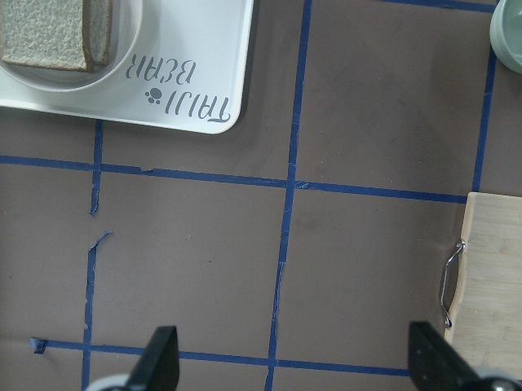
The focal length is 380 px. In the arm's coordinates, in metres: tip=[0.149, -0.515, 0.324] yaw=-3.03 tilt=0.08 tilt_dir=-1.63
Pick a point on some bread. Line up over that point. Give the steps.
Bread: pixel (53, 34)
Going straight down, the gripper lands at: (269, 232)
Offset right in the picture ≈ -0.242 m
Offset up in the picture ≈ 0.236 m
Picture right, in the arm's axes = (cos(yaw), sin(yaw)) = (cos(-3.03), sin(-3.03)) = (-0.994, -0.111)
Picture up, in the arm's axes = (-sin(yaw), cos(yaw)) = (0.111, -0.994)
Move = offset right × picture right + offset up × picture up = -0.242 × (-0.994, -0.111) + 0.236 × (0.111, -0.994) = (0.267, -0.208) m
Target = tip + move = (0.149, -0.515) + (0.267, -0.208) = (0.416, -0.723) m
Distance to move = √(0.267² + (-0.208)²) = 0.338 m
Lined up already (within 0.02 m)? 0.338 ≥ 0.02, so no
